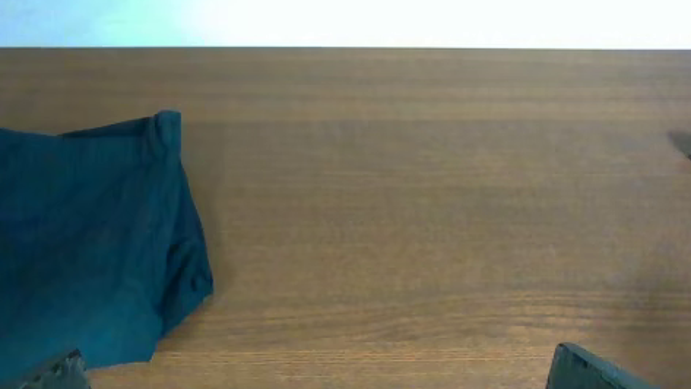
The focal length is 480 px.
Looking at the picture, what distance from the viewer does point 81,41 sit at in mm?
620

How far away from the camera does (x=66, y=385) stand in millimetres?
84

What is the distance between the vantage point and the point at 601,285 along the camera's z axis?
0.46 m

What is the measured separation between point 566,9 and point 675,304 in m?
0.41

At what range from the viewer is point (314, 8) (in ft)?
2.03

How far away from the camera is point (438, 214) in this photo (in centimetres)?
49.7

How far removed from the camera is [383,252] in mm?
462

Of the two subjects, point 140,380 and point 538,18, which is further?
point 538,18

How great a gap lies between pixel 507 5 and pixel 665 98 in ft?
0.79

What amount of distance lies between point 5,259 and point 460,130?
483 mm

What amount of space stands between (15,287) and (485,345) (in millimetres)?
388

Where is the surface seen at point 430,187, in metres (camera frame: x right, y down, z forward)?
(0.091, -0.007, 0.518)

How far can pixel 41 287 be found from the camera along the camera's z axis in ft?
1.16

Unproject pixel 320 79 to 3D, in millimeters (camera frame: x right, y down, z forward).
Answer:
(-33, -148, 616)

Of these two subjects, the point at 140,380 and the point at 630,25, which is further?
the point at 630,25

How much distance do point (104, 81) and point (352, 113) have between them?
31.6cm

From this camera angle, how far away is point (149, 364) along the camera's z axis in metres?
0.38

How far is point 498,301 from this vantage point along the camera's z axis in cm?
43.9

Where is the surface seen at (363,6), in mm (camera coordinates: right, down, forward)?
(22, -244, 623)

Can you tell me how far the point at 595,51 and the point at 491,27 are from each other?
0.536 ft

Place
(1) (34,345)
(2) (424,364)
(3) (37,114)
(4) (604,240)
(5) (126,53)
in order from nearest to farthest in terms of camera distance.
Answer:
1. (1) (34,345)
2. (2) (424,364)
3. (4) (604,240)
4. (3) (37,114)
5. (5) (126,53)

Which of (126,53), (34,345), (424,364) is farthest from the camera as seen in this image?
(126,53)

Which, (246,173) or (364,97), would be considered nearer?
(246,173)
